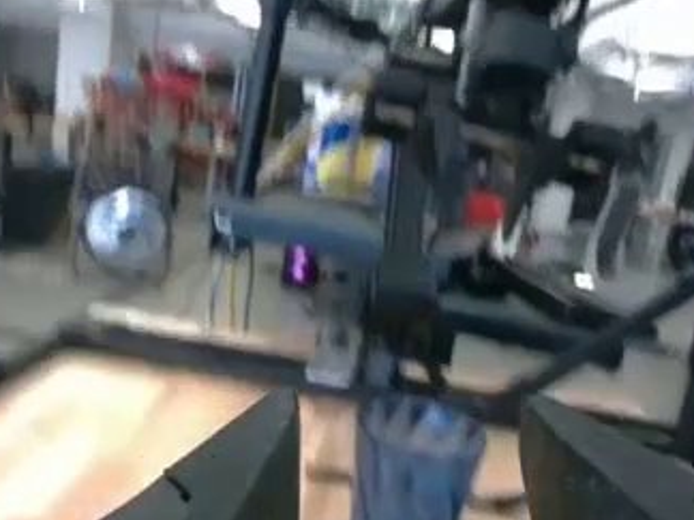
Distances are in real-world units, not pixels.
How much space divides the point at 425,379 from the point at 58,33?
3.182 metres

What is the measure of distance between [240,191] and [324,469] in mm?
489

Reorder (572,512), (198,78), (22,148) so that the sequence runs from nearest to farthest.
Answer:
1. (572,512)
2. (198,78)
3. (22,148)

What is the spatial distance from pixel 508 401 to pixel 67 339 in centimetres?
40.1

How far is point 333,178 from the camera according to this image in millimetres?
952

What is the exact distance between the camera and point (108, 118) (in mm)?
3039

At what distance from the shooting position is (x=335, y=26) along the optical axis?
2.786ft

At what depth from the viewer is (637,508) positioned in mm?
69

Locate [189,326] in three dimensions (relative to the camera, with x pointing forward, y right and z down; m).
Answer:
(0.690, -0.156, 0.067)

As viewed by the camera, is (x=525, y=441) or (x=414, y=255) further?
(x=414, y=255)

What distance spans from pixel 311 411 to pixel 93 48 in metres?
3.105

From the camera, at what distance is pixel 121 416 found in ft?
1.682

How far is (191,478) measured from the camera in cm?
7.3

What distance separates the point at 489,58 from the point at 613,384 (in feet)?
1.209

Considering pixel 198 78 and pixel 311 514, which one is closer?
pixel 311 514

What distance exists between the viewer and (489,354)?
2.336 ft

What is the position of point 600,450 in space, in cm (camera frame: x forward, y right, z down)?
(8.2, 3.1, 2.3)

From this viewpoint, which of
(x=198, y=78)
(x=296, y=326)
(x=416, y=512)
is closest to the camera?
(x=416, y=512)

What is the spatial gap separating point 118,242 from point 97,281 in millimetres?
220

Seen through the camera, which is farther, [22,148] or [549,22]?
[22,148]

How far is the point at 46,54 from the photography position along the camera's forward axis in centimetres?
333.5

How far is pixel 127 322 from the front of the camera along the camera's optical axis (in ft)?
2.220

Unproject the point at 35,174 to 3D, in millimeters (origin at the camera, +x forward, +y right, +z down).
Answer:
(3325, -1477, -403)
